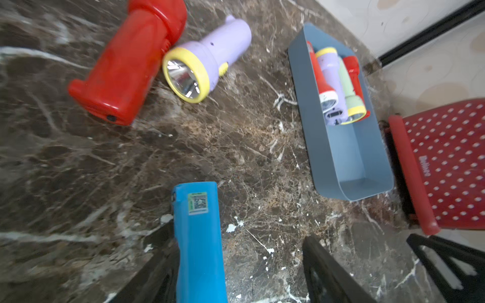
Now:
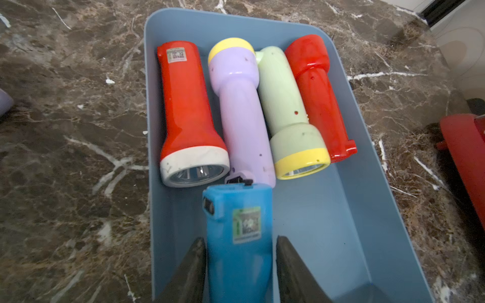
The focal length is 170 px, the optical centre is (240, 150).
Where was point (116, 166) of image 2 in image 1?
[278, 96]
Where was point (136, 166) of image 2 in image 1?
[285, 99]
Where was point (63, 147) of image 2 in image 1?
[259, 80]
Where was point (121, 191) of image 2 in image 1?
[283, 109]
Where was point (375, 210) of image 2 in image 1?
[372, 144]
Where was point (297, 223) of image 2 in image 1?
[341, 145]
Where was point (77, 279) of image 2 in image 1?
[276, 142]
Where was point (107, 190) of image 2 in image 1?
[278, 107]
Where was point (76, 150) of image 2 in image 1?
[263, 83]
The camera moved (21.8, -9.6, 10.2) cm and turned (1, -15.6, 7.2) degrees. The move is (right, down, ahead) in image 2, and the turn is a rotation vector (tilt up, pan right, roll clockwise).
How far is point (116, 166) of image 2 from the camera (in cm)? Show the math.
Same point in image 1: (278, 96)
Lens distortion: small
Corrected for the turn = (278, 96) rotated by (-1, 15.6, -7.2) degrees = (323, 86)
Disparity in x = 323 − 116 = 207 px
Pixels from centre = 323 − 240 = 83 px
Depth = (focal length × move right − pixels from centre × move ahead) / disparity = (170 × 21.8 − 83 × 10.2) / 207 = (3706 − 846.6) / 207 = 2859.4 / 207 = 13.8 cm
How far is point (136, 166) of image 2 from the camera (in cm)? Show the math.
Same point in image 1: (285, 99)
Lens distortion: small
Corrected for the turn = (285, 99) rotated by (-1, 15.6, -7.2) degrees = (331, 88)
Disparity in x = 331 − 136 = 195 px
Pixels from centre = 331 − 240 = 91 px
Depth = (focal length × move right − pixels from centre × move ahead) / disparity = (170 × 21.8 − 91 × 10.2) / 195 = (3706 − 928.2) / 195 = 2777.8 / 195 = 14.2 cm
